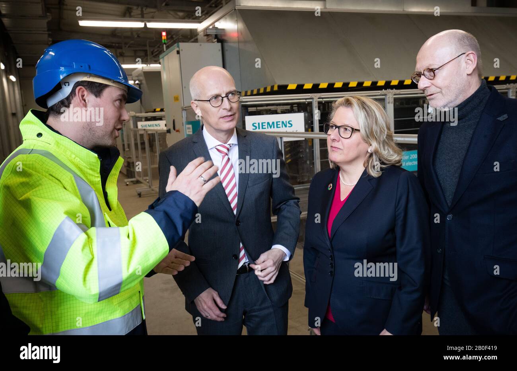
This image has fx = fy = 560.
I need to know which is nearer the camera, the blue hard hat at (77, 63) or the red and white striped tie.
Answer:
The blue hard hat
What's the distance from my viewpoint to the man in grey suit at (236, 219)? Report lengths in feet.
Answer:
Approximately 6.3 ft
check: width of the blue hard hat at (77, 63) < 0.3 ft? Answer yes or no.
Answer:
No
